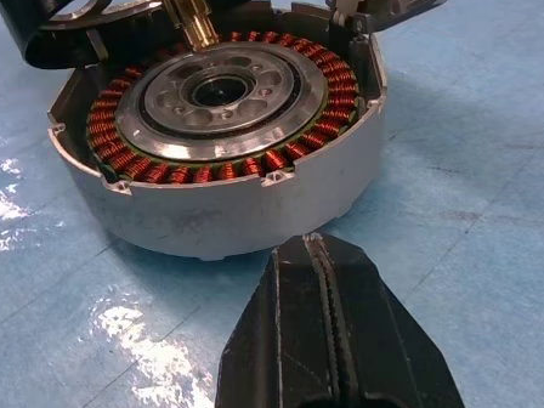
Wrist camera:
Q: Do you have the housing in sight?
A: Yes.
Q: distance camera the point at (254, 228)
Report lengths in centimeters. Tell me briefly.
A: Maybe 11.6 cm.
